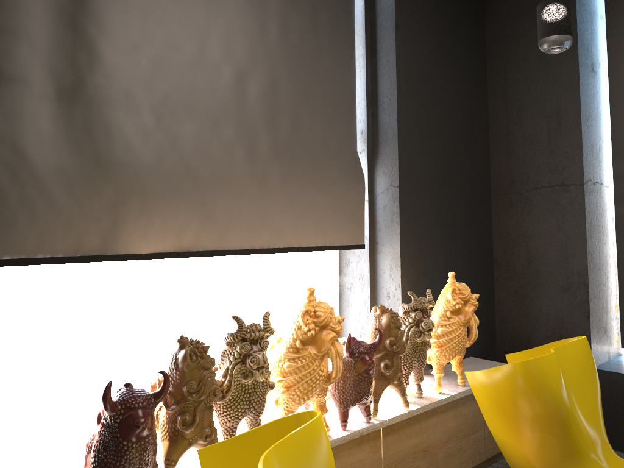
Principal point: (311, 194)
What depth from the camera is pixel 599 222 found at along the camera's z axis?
3747 mm

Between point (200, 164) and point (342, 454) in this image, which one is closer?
point (342, 454)

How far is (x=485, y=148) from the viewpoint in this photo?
13.4 feet

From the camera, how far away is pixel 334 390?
7.99ft

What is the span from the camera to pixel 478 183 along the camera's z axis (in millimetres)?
4007

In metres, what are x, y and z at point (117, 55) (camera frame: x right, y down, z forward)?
(-0.87, -0.62, 2.41)

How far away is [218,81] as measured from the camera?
9.16ft

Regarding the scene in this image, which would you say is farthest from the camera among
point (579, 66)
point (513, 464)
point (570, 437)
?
point (579, 66)

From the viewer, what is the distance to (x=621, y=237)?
12.5ft

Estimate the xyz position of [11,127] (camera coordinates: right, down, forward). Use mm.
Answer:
(-1187, -266, 2128)

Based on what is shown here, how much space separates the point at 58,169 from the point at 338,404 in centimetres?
158

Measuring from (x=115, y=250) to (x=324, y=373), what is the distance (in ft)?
3.47

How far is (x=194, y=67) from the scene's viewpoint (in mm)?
2694

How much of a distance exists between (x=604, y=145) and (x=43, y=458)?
3879 millimetres

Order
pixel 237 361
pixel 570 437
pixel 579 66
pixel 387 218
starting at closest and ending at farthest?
1. pixel 237 361
2. pixel 570 437
3. pixel 387 218
4. pixel 579 66

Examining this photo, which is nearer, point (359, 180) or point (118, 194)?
point (118, 194)

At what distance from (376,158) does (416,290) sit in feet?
2.91

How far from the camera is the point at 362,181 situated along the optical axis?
3466mm

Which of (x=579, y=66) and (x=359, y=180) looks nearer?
(x=359, y=180)

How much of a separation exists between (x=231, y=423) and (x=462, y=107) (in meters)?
2.77

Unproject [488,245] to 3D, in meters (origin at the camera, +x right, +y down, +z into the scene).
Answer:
(1.33, 0.38, 4.05)

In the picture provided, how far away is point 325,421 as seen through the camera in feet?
7.69

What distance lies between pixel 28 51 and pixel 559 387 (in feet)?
8.49
